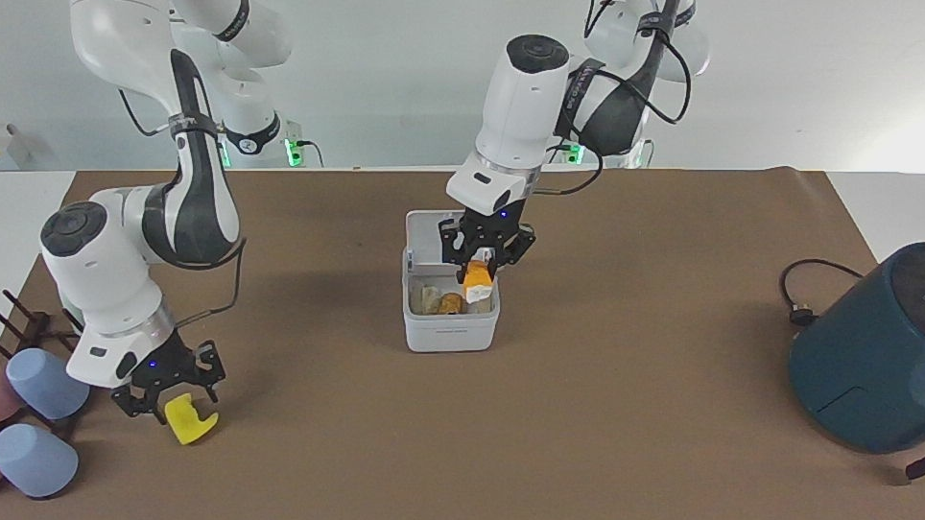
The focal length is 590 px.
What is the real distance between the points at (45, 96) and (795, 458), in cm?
210.5
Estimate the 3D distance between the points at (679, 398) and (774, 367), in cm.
18.5
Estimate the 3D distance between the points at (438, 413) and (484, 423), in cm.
7.4
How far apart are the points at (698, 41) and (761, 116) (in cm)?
106.0
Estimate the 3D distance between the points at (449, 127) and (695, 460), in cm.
136.5
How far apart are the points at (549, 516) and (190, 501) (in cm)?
51.4
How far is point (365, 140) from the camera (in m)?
1.978
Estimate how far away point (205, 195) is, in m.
0.689
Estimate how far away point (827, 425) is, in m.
0.912
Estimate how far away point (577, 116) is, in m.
0.701
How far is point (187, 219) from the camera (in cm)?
67.9
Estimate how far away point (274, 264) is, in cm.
109.7
